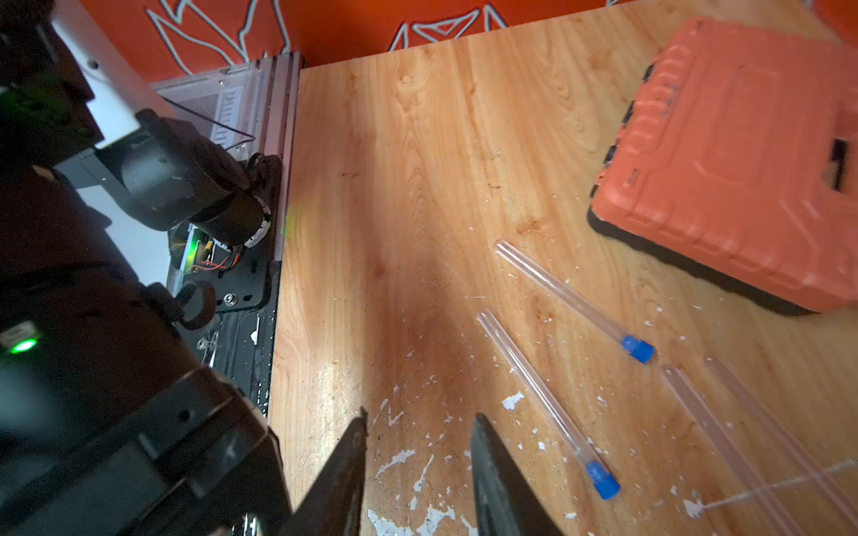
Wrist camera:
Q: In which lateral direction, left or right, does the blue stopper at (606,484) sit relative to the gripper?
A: Right.
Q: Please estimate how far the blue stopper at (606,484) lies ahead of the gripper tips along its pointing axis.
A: 70 mm.
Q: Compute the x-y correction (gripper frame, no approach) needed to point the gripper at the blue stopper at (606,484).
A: Right by 138 mm, then down by 152 mm.
